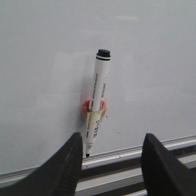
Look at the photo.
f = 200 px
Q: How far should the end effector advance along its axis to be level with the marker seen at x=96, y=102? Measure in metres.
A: 0.109 metres.
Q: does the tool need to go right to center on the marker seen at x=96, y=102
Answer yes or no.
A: No.
